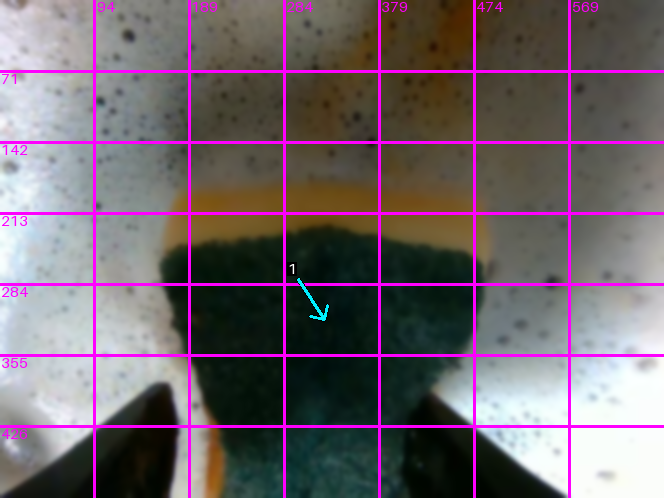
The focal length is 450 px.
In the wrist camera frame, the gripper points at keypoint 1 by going up.
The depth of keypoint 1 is 3 in.
